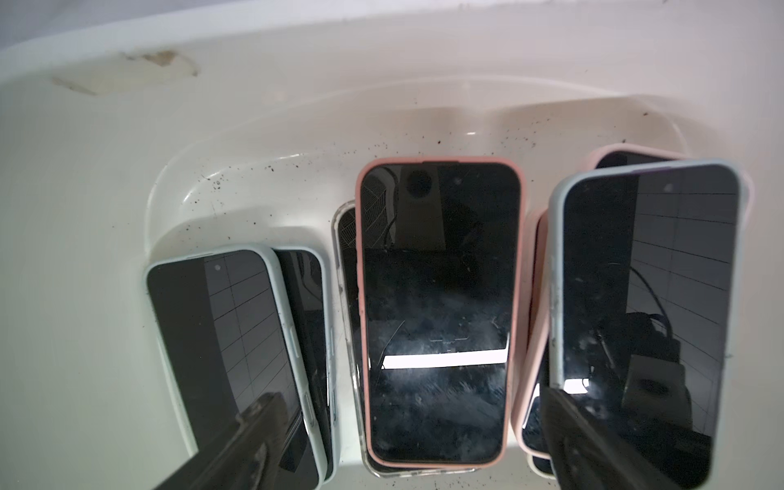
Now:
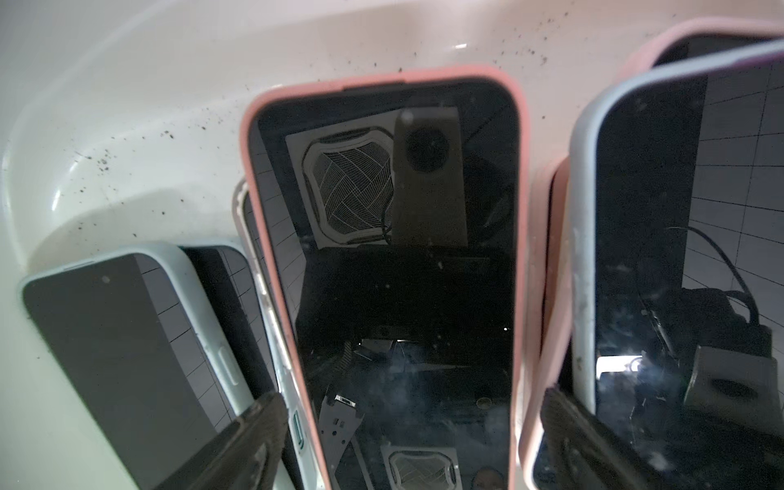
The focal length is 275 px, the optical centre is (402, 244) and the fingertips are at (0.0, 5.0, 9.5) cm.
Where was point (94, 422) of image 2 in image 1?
[175, 381]
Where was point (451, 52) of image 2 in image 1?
[474, 134]
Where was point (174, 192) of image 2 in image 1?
[266, 208]
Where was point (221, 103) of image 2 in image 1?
[313, 151]
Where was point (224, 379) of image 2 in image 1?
[291, 351]
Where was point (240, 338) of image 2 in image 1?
[300, 321]
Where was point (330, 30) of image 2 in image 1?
[397, 116]
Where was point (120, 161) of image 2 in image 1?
[230, 183]
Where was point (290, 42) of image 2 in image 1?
[368, 119]
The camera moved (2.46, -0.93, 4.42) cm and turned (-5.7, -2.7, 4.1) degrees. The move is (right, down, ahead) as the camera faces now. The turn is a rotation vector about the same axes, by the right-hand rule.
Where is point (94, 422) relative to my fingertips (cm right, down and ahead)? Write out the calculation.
Match in image 1: (175, 381)
Lens distortion: small
Without the rotation = (175, 381) rotated by (5.7, 2.7, -4.1) degrees = (214, 358)
Disparity in x = 214 - 94 = 120 px
Pixels from centre = 214 - 402 = -188 px
Depth = (focal length * move right - pixels from centre * move ahead) / disparity = (275 * 2.46 - (-188) * 4.42) / 120 = (676.5 - (-830.96)) / 120 = 1507.46 / 120 = 12.6 cm
Right of the camera ≈ -14.1 cm
Down from the camera ≈ 7.6 cm
From the fingertips = (right, down, depth) - fingertips = (-14.1, 7.6, 12.6) - (0.0, 5.0, 9.5) = (-14.1, 2.6, 3.1) cm
Between the fingers? no
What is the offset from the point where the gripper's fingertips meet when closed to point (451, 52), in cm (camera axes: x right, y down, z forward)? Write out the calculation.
Match in image 1: (474, 134)
Lens distortion: small
Without the rotation = (474, 134) rotated by (5.7, 2.7, -4.1) degrees = (482, 93)
Disparity in y = 93 - 52 = 41 px
Pixels from centre = 93 - 244 = -151 px
Depth = (focal length * move down - pixels from centre * move ahead) / disparity = (275 * (-0.93) - (-151) * 4.42) / 41 = (-255.75 - (-667.42)) / 41 = 411.67 / 41 = 10.0 cm
Right of the camera ≈ 1.8 cm
Down from the camera ≈ -6.6 cm
From the fingertips = (right, down, depth) - fingertips = (1.8, -6.6, 10.0) - (0.0, 5.0, 9.5) = (1.8, -11.6, 0.5) cm
Between the fingers? no
